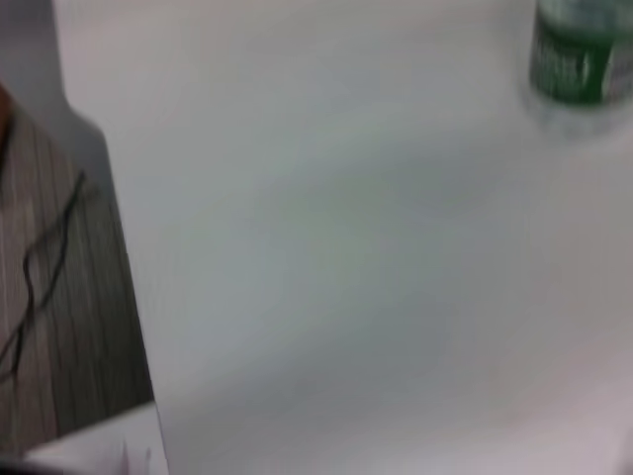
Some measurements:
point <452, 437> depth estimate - 28.0cm
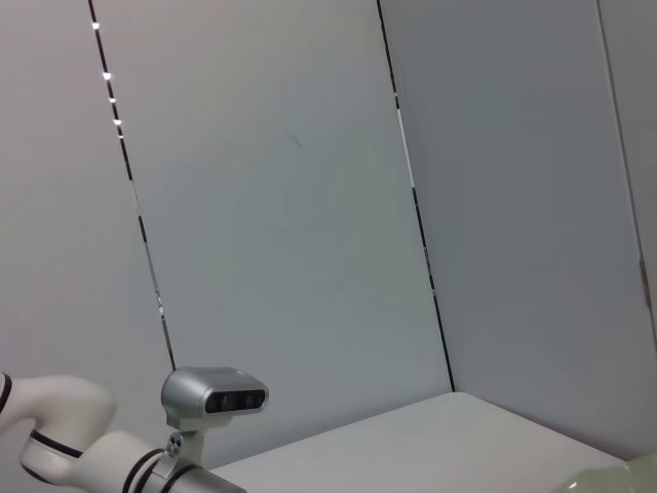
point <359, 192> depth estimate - 93.5cm
